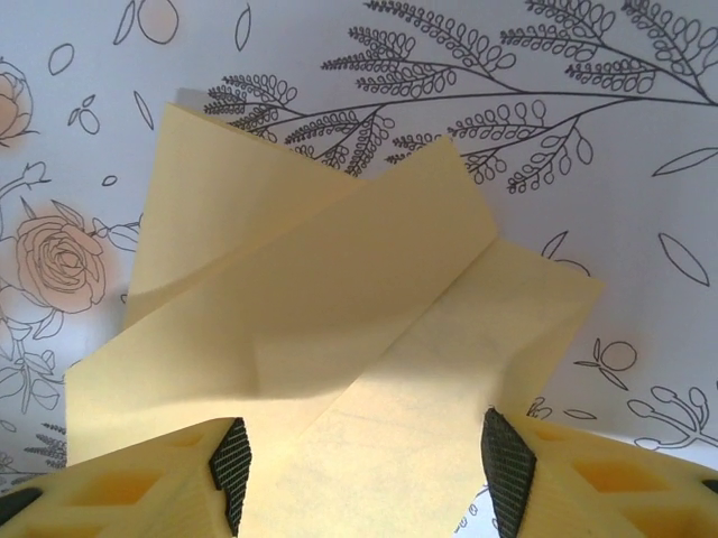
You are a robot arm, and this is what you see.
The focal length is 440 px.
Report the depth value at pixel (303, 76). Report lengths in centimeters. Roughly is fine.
9 centimeters.
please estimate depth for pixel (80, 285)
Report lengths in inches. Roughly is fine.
4 inches.
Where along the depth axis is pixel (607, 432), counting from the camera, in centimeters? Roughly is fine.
10 centimeters.
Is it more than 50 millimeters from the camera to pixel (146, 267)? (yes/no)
Yes.
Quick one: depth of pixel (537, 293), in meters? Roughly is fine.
0.09 meters.
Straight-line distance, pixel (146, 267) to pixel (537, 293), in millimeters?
91 millimeters.
